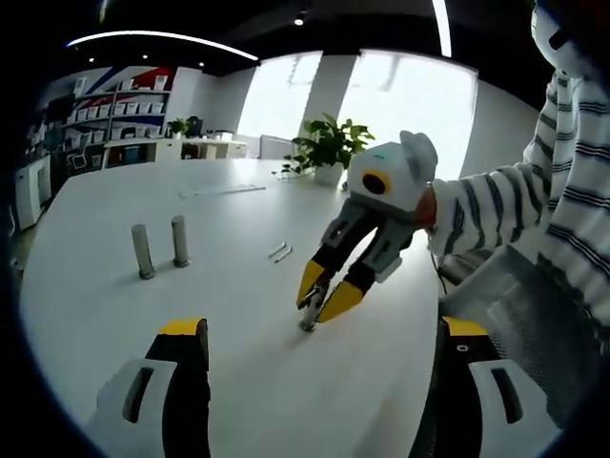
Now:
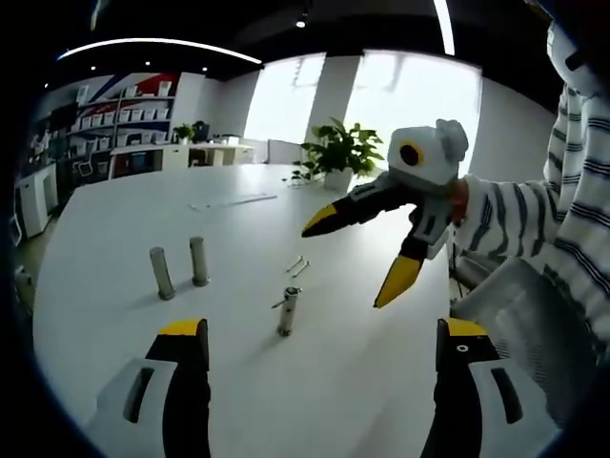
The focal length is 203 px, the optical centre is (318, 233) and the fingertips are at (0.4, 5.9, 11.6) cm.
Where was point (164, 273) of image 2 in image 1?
[145, 253]
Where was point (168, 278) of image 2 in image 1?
[149, 258]
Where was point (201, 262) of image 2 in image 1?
[182, 243]
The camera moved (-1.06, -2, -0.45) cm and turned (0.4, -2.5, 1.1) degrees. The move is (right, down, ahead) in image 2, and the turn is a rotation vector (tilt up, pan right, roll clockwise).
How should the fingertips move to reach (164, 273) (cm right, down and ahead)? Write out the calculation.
Same point in image 1: (145, 253)
Lens distortion: too large to triangulate
Estimated depth ~ 18.3 cm
Right of the camera ~ -18.0 cm
Down from the camera ~ 4.6 cm
From the fingertips = (right, down, depth) - fingertips = (-18.0, 4.6, 18.3) - (0.4, 5.9, 11.6) = (-18.4, -1.3, 6.7) cm
If I closed now, would that point be between the fingertips? no
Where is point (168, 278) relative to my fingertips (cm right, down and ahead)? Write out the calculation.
Same point in image 1: (149, 258)
Lens distortion: too large to triangulate
Estimated depth ~ 18.9 cm
Right of the camera ~ -18.0 cm
Down from the camera ~ 5.3 cm
From the fingertips = (right, down, depth) - fingertips = (-18.0, 5.3, 18.9) - (0.4, 5.9, 11.6) = (-18.4, -0.6, 7.3) cm
If I closed now, would that point be between the fingertips? no
